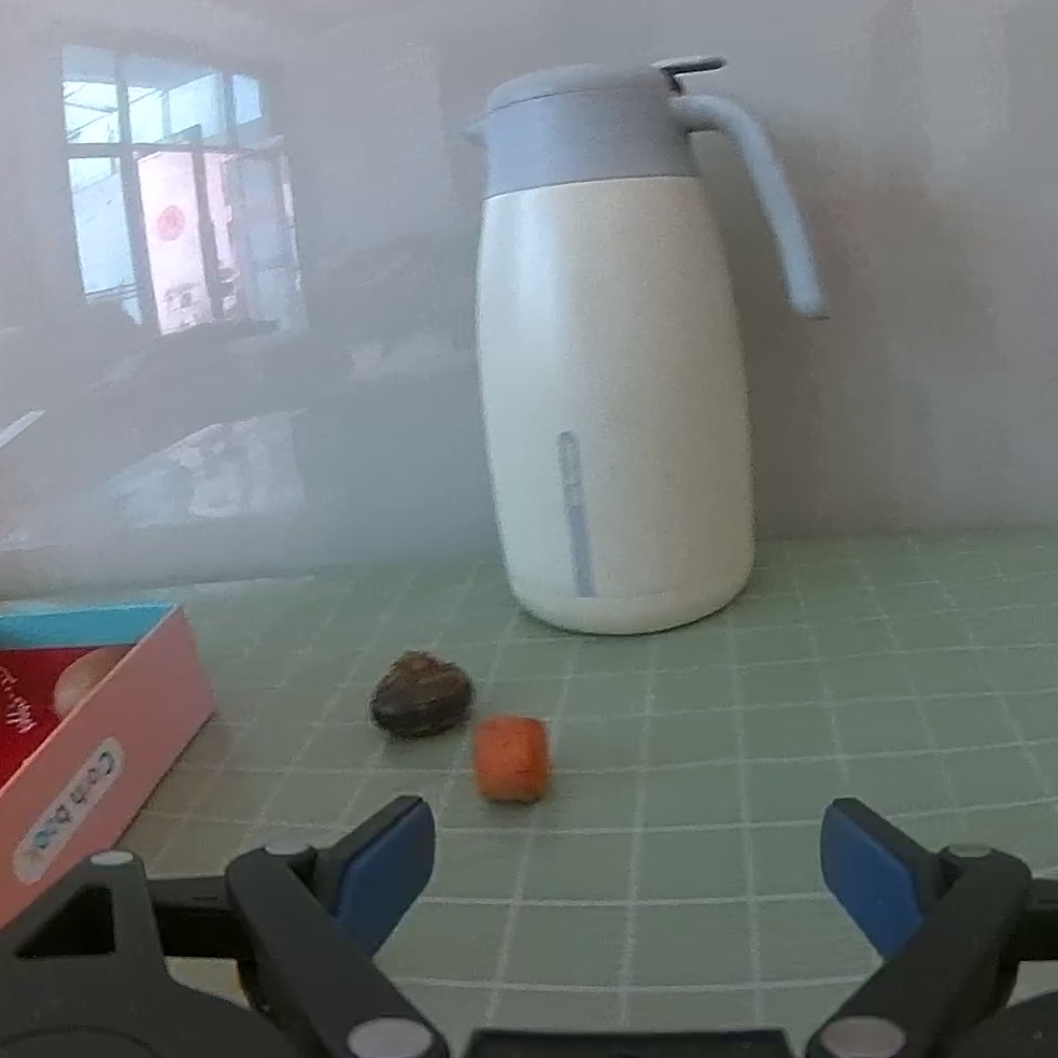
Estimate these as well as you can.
In this gripper camera view, is the dark fruit located at (423, 694) too wide to fit between fingers that open to 8 cm? Answer in JSON.
=> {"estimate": false}
The dark fruit located at (423, 694) stays where it is. Does the white thermos jug need to be moved left or right to reach it? Answer in JSON.
=> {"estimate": "left"}
Please state whether the dark fruit located at (423, 694) is down or up from the white thermos jug in the image frame. Answer in JSON.
=> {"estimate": "down"}
Within the camera frame, is the orange carrot chunk situated up or down from the white thermos jug? Answer in JSON.
=> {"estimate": "down"}
I'm curious, is the orange carrot chunk wider than 1.1 cm? Answer in JSON.
=> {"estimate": true}
